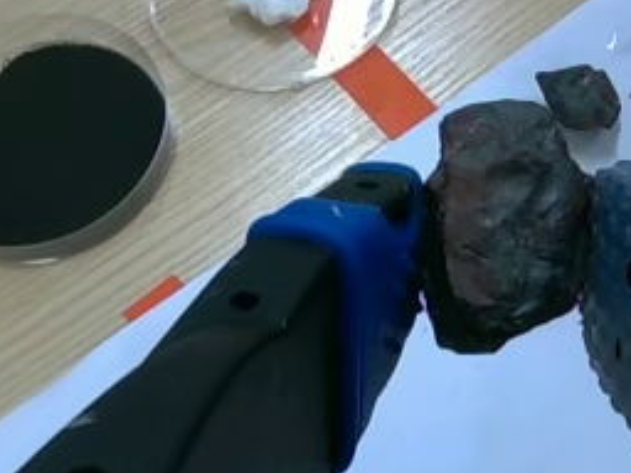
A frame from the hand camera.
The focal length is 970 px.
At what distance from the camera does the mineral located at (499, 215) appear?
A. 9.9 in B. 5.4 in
B
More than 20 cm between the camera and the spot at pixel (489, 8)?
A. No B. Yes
B
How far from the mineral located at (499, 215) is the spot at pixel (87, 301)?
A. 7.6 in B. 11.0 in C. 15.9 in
A
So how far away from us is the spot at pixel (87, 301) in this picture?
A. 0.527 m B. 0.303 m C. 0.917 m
B
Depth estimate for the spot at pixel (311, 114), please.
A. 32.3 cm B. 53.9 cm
A
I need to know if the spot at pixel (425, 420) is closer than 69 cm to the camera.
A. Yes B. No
A
